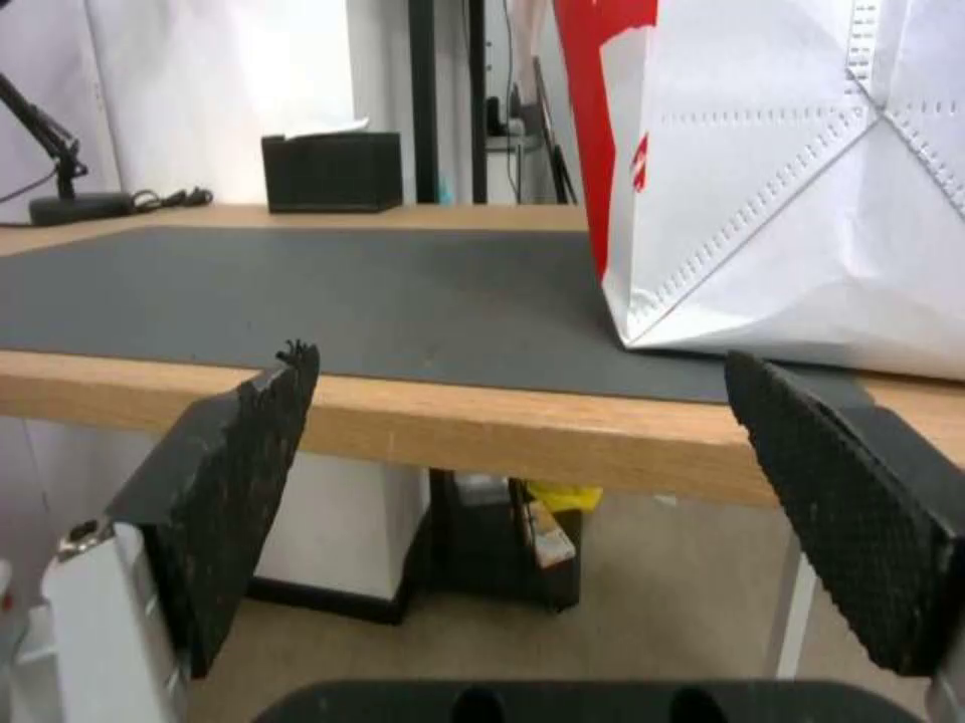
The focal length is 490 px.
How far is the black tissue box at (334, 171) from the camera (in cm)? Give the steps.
Real span ≈ 22.3 cm
Opposite edges: (266, 173), (401, 171)
Span in the image = √((401 - 266)² + (173 - 171)²) = 135 px
Distance from the camera = focal length × real span / span in the image = 490 × 22.3 / 135 = 80.9 cm
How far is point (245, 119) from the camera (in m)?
0.937
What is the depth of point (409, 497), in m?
1.278
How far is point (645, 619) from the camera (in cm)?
115.8
